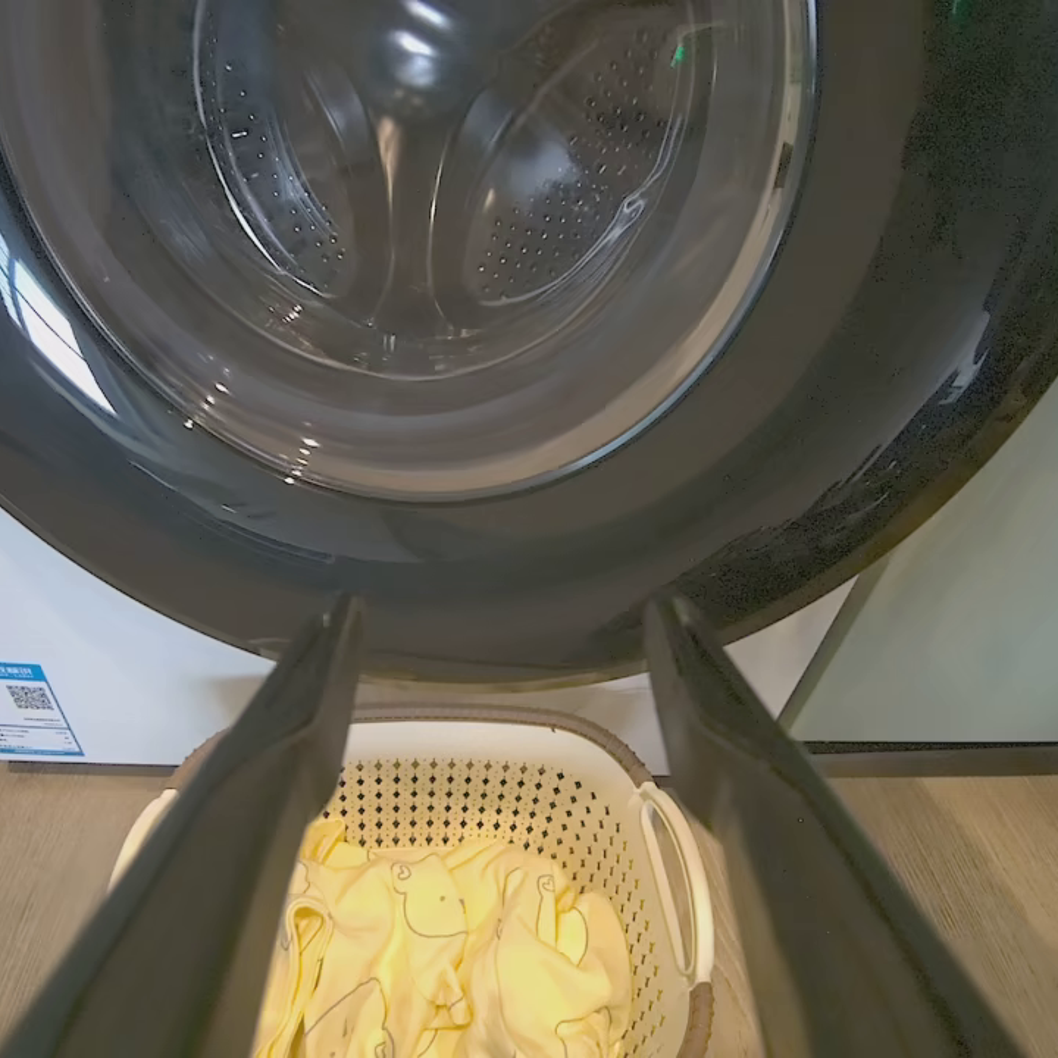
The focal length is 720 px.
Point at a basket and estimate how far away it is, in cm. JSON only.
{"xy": [528, 776], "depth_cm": 50.1}
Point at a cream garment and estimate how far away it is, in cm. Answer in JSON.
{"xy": [448, 957], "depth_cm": 42.3}
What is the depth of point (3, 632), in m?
0.46
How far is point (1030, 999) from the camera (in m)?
0.51
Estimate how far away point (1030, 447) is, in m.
0.39
